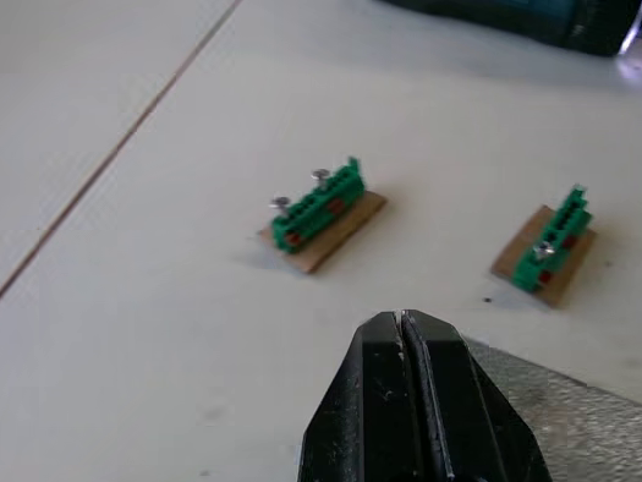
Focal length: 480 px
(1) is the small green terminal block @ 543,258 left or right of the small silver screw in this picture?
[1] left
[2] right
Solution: 2
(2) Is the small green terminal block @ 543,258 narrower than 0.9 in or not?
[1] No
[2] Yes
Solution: 2
